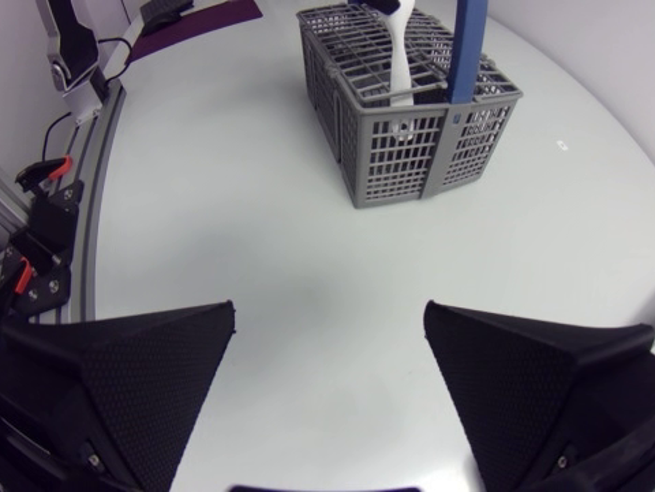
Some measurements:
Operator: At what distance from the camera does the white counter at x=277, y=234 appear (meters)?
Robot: About 0.283 m
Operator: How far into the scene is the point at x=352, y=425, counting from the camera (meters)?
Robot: About 0.202 m
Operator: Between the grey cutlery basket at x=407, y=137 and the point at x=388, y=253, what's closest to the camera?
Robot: The grey cutlery basket at x=407, y=137
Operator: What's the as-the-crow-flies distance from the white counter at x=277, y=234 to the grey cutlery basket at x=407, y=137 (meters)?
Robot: About 0.144 m
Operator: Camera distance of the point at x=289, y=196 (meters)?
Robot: About 0.303 m
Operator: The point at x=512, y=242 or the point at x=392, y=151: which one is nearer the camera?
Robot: The point at x=392, y=151
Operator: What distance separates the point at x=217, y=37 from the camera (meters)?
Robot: About 0.519 m
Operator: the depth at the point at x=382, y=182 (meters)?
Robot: About 0.254 m
